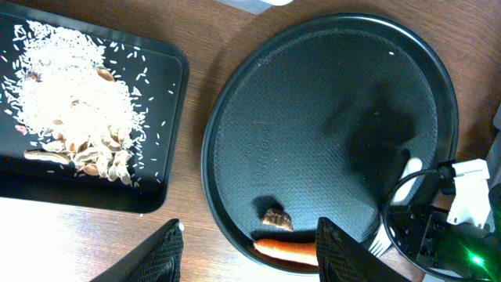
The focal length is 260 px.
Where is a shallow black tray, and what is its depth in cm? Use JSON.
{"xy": [337, 106], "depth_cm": 33.4}
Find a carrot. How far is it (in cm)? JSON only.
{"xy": [293, 251], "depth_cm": 35.9}
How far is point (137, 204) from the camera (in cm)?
29.4
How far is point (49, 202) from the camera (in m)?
0.260
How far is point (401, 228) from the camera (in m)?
0.325
